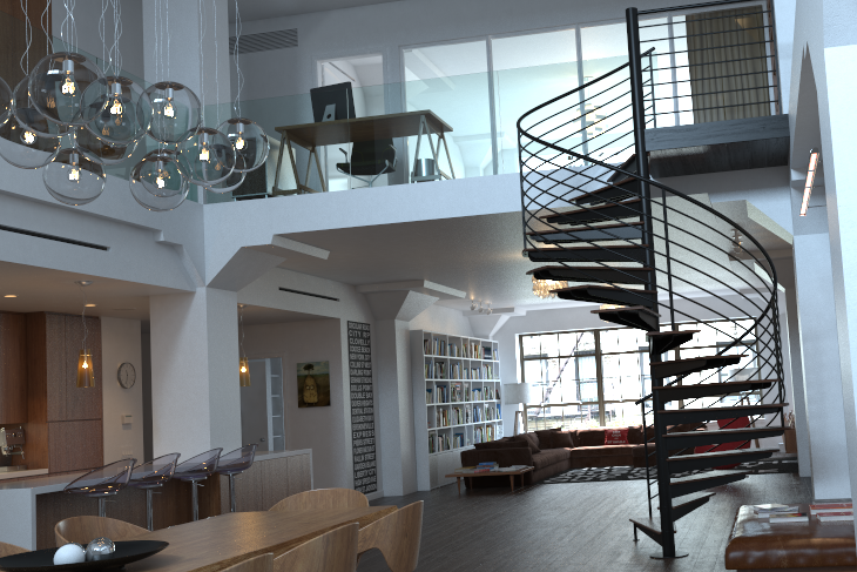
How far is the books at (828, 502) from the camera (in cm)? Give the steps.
Endpoints: (813, 500), (852, 502)
True size: about 25.5 cm
Size in the image = sqrt((852 - 813)^2 + (502 - 500)^2) = 39 px
Focal length: about 1040 px
Distance from the camera = focal length * true size / size in the image = 1040 * 25.5 / 39 = 680.0 cm
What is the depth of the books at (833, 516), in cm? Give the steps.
Endpoints: (817, 518), (853, 515)
True size: about 21.3 cm
Size in the image = sqrt((853 - 817)^2 + (518 - 515)^2) = 36 px
Distance from the camera = focal length * true size / size in the image = 1040 * 21.3 / 36 = 615.3 cm
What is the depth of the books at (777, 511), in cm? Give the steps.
Endpoints: (757, 516), (803, 514)
True size: about 28.5 cm
Size in the image = sqrt((803 - 757)^2 + (516 - 514)^2) = 46 px
Distance from the camera = focal length * true size / size in the image = 1040 * 28.5 / 46 = 644.3 cm
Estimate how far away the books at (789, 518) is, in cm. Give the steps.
Endpoints: (768, 518), (808, 519)
True size: about 23.8 cm
Size in the image = sqrt((808 - 768)^2 + (519 - 518)^2) = 40 px
Distance from the camera = focal length * true size / size in the image = 1040 * 23.8 / 40 = 618.8 cm
